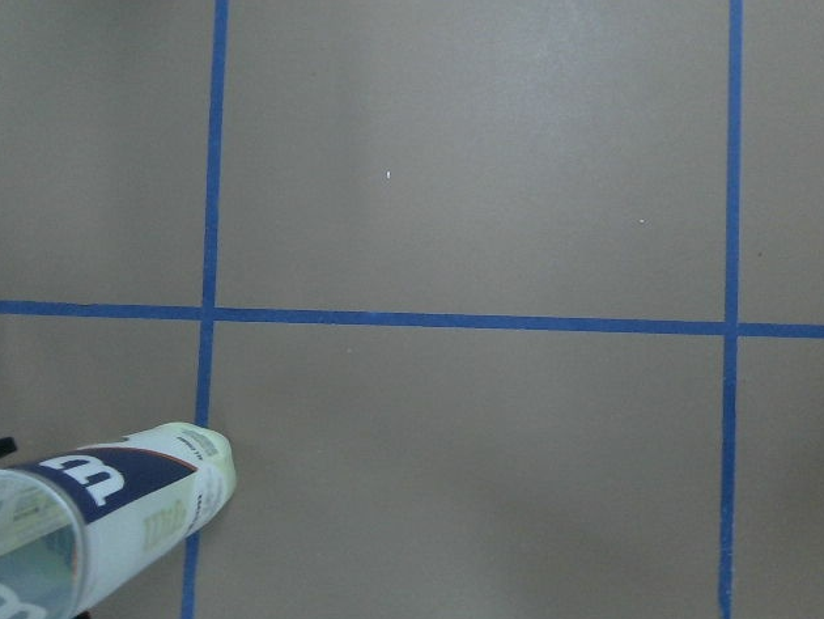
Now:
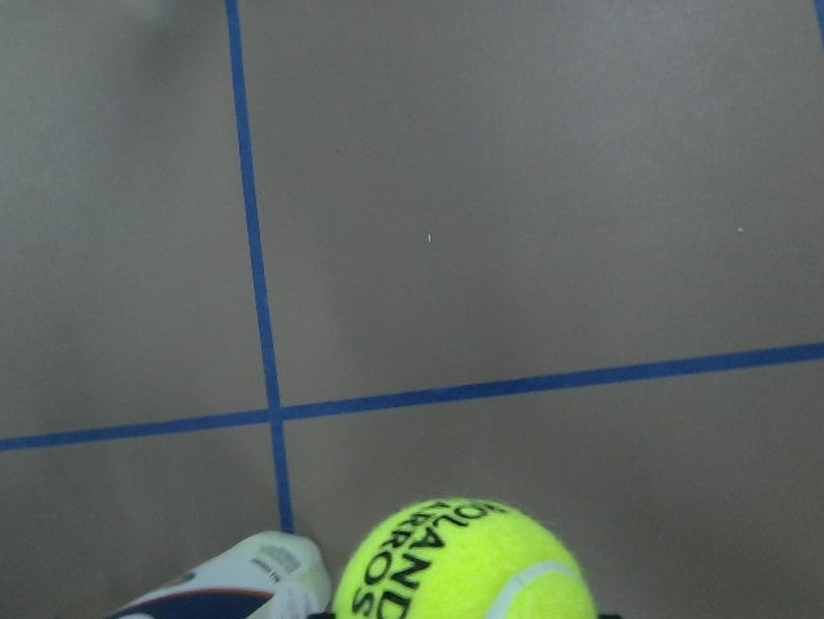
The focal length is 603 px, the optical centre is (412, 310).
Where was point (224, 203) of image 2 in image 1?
[185, 99]
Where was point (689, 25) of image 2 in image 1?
[634, 45]
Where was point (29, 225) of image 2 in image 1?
out of view
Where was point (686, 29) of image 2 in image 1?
[630, 47]
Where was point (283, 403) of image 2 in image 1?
[217, 304]
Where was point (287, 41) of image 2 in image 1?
out of view
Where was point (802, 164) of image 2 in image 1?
[695, 179]
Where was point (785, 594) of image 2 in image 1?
[623, 512]
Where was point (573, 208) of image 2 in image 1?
[515, 176]
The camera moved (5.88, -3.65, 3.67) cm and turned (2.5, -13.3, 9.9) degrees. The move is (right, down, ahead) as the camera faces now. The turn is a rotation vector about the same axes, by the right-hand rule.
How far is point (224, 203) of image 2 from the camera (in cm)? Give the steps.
Same point in image 1: (185, 99)
Lens distortion: small
Corrected for the turn = (185, 99) rotated by (-2.5, 13.3, -9.9) degrees = (308, 167)
Parallax in x = 308 - 224 = 84 px
Pixels from centre = 308 - 412 = -104 px
Depth = (focal length * move right - pixels from centre * move ahead) / parallax = (603 * 5.88 - (-104) * 3.67) / 84 = (3545.64 - (-381.68)) / 84 = 3927.32 / 84 = 46.8 cm
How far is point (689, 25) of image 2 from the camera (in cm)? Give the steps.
Same point in image 1: (634, 45)
Lens distortion: small
Corrected for the turn = (634, 45) rotated by (-2.5, 13.3, -9.9) degrees = (749, -2)
Parallax in x = 749 - 689 = 60 px
Pixels from centre = 749 - 412 = 337 px
Depth = (focal length * move right - pixels from centre * move ahead) / parallax = (603 * 5.88 - 337 * 3.67) / 60 = (3545.64 - 1236.79) / 60 = 2308.85 / 60 = 38.5 cm
